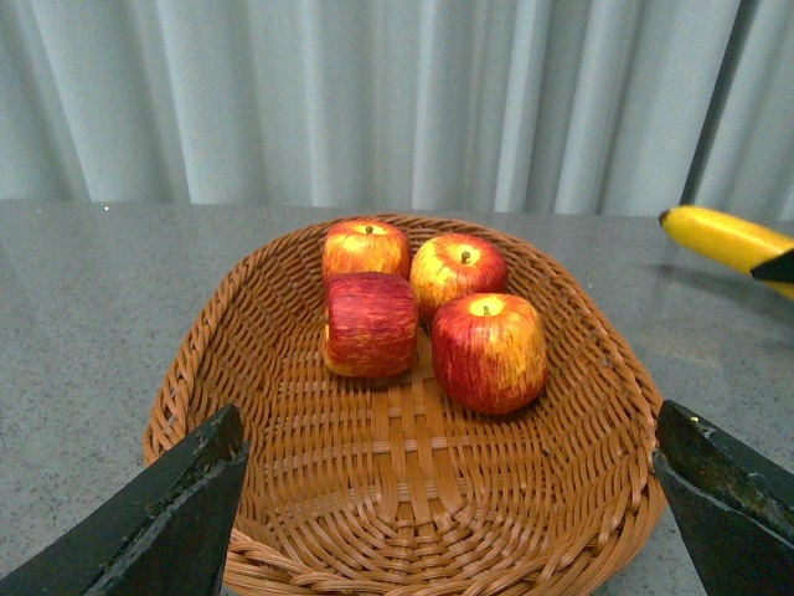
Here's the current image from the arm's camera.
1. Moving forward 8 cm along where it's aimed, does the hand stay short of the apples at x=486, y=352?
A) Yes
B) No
A)
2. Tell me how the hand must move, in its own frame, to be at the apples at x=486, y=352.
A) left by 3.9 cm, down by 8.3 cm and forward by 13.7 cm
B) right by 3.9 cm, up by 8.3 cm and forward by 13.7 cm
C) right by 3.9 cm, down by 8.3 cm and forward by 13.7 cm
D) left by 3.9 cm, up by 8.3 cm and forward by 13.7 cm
C)
